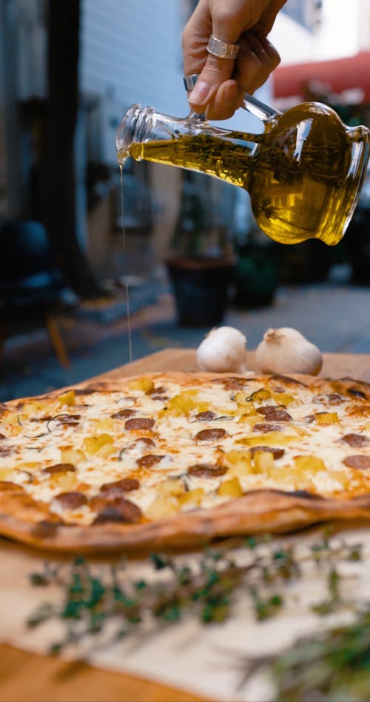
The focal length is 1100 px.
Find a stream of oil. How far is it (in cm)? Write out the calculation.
Pixel: (125, 264)
Opposite edges: (120, 165), (129, 362)
Size in the image = √((129 − 120)² + (362 − 165)²) = 197 px
Physical size ≈ 18.7 cm
Distance = focal length × physical size / size in the image = 1100 × 18.7 / 197 = 104.4 cm
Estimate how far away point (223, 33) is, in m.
0.883
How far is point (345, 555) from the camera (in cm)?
70.6
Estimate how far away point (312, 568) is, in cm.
69.3
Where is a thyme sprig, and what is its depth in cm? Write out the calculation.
Pixel: (181, 589)
Opposite edges: (27, 621), (359, 556)
Size in the image = √((359 − 27)² + (621 − 556)²) = 338 px
Physical size ≈ 20.4 cm
Distance = focal length × physical size / size in the image = 1100 × 20.4 / 338 = 66.4 cm
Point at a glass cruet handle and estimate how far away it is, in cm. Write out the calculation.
Pixel: (246, 104)
Opposite edges: (186, 89), (280, 115)
Size in the image = √((280 − 186)² + (115 − 89)²) = 98 px
Physical size ≈ 7.9 cm
Distance = focal length × physical size / size in the image = 1100 × 7.9 / 98 = 88.7 cm
